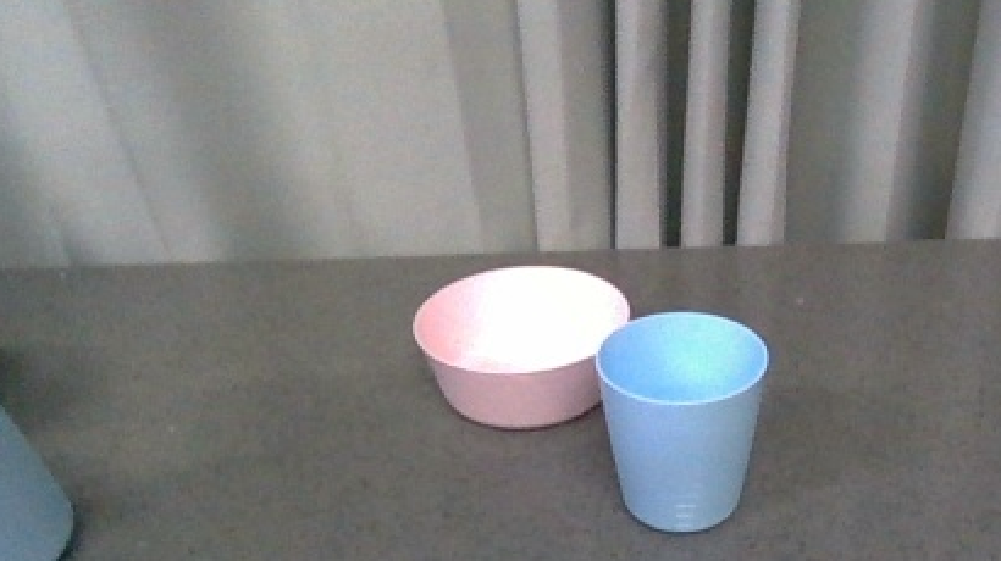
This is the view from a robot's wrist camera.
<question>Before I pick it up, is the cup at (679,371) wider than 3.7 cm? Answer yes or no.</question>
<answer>Yes.</answer>
